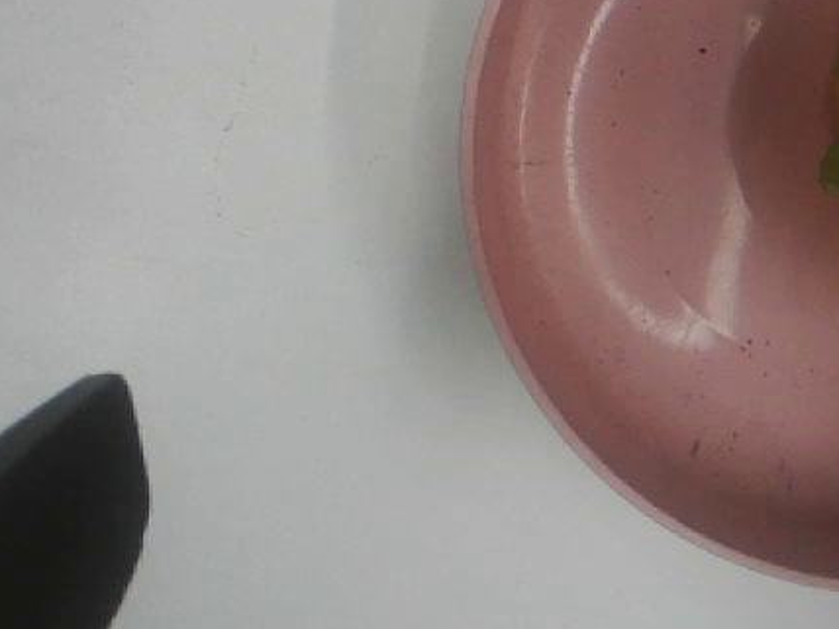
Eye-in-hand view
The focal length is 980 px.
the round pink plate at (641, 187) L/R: Right
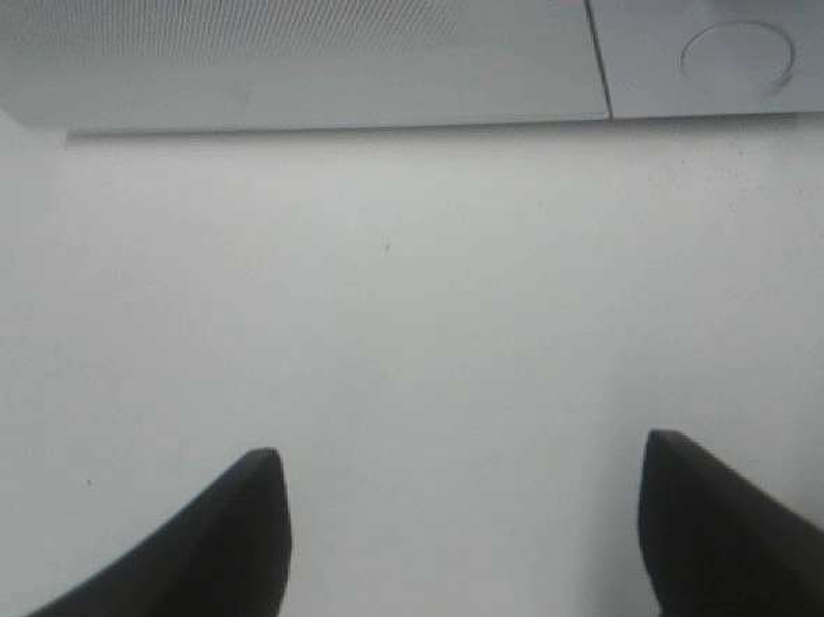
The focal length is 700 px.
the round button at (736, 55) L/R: Right
